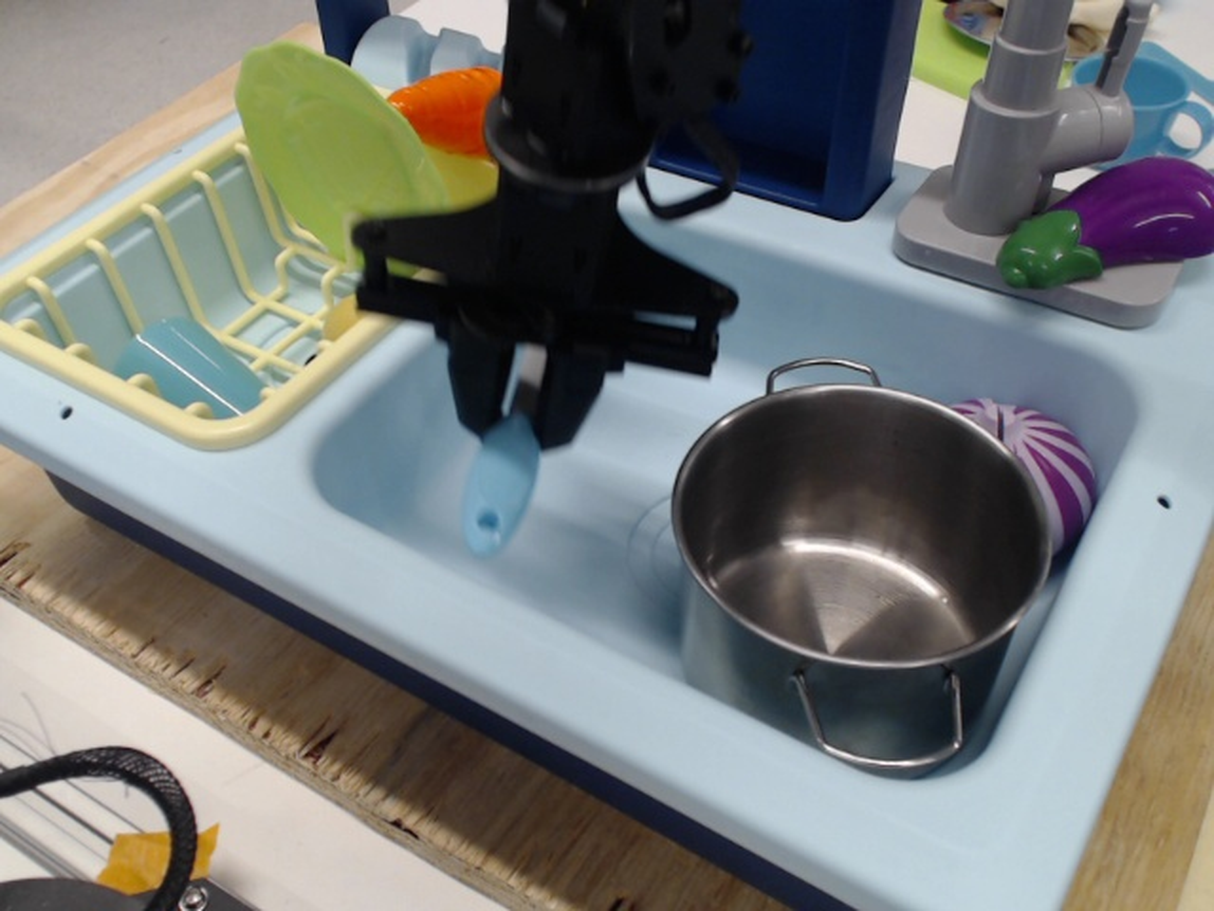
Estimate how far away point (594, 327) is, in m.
0.313
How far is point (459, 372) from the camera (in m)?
0.323
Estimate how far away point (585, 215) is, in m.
0.277
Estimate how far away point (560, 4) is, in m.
0.237
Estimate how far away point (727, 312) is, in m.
0.305
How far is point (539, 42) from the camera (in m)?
0.246
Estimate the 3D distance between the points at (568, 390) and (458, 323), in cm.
3.7
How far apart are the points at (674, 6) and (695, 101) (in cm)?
2.2
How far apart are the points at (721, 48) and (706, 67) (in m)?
0.005
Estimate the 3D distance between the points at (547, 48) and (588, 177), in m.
0.029
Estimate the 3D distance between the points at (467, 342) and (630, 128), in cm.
8.0
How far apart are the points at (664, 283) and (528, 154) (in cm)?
6.2
